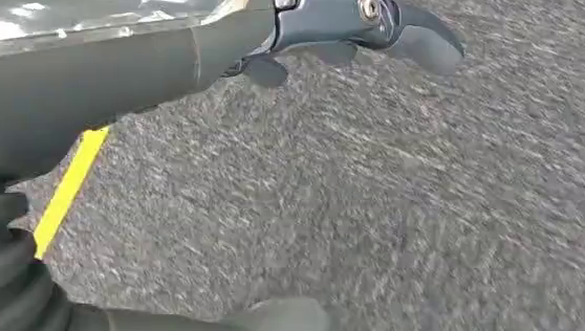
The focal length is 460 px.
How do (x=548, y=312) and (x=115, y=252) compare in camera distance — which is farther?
(x=115, y=252)

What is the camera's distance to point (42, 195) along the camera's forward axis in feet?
2.105

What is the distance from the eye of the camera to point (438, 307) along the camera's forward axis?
461 millimetres

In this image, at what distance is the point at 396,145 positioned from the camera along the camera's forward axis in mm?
512

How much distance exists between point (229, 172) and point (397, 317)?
260mm

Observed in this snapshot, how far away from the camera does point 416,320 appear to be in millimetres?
465

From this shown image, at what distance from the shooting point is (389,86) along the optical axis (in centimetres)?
52.9

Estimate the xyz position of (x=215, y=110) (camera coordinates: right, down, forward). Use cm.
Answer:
(-9.5, -7.0, 59.1)

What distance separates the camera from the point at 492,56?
1.639 ft

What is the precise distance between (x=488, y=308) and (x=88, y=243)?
0.483m

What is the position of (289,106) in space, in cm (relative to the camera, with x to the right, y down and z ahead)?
(-0.1, -7.2, 56.1)

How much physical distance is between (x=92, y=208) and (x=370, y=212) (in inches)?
14.09

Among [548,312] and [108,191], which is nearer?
[548,312]

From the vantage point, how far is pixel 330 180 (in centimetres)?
52.6

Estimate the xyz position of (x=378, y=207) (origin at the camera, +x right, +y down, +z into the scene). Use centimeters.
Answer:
(9.8, 4.7, 50.2)

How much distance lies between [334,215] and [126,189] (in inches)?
10.78

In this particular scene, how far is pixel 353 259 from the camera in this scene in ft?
1.636

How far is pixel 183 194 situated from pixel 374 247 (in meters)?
0.244

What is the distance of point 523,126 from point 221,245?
1.212ft

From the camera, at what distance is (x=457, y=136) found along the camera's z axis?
0.493m
